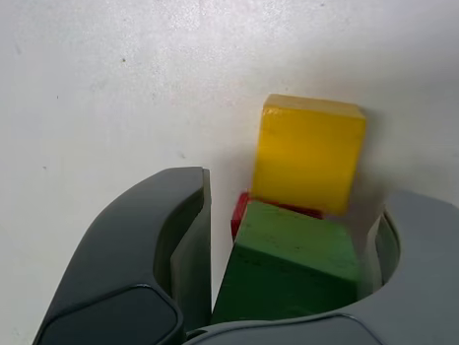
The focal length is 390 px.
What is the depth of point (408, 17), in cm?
15.2
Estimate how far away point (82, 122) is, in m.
0.207
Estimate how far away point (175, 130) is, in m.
0.196
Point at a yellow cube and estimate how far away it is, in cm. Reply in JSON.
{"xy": [310, 136], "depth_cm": 14.6}
